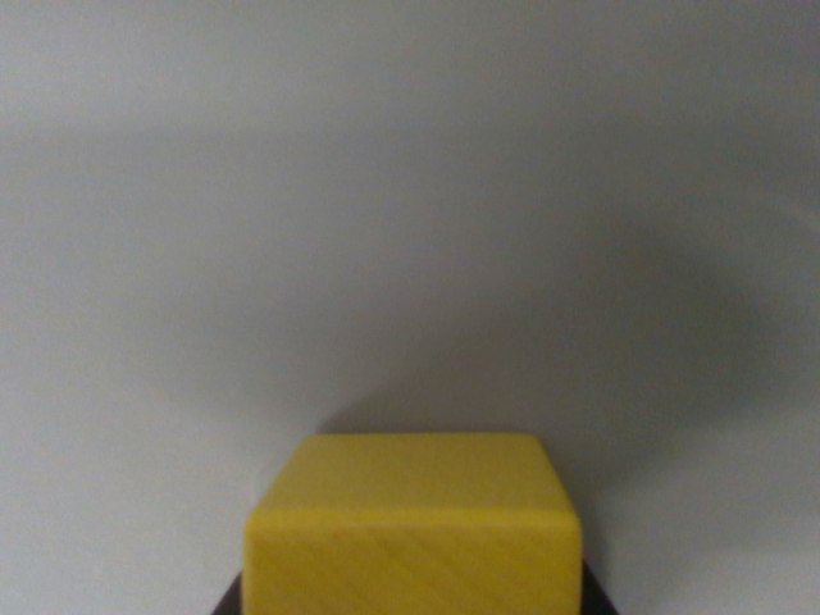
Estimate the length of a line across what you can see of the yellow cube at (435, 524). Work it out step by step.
Actual size ≈ 4.2 cm
Edge pixels: (246, 524), (579, 524)
Size in the image = 579 − 246 = 333 px
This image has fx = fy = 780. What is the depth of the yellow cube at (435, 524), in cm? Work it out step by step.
Distance = focal length × actual size ÷ size in the image = 780 × 4.2 ÷ 333 = 9.8 cm
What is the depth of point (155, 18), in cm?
13.6
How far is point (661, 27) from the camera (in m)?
0.131
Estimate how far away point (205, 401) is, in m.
0.142
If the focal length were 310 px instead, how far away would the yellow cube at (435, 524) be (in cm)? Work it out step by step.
Distance = focal length × actual size ÷ size in the image = 310 × 4.2 ÷ 333 = 3.9 cm
